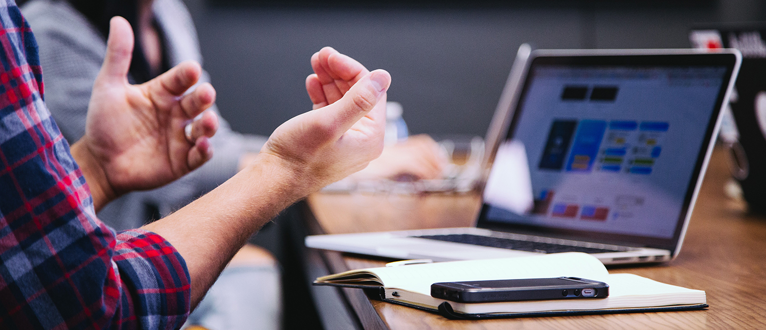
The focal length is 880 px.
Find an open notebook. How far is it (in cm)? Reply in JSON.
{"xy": [519, 268], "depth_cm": 58.8}
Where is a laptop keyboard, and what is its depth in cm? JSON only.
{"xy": [513, 244], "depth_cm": 74.4}
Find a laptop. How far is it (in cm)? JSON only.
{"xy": [584, 159], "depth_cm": 80.2}
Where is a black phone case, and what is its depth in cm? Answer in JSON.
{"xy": [518, 289], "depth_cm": 53.7}
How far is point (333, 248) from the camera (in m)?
0.737
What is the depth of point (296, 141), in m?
0.627
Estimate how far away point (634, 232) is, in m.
0.736
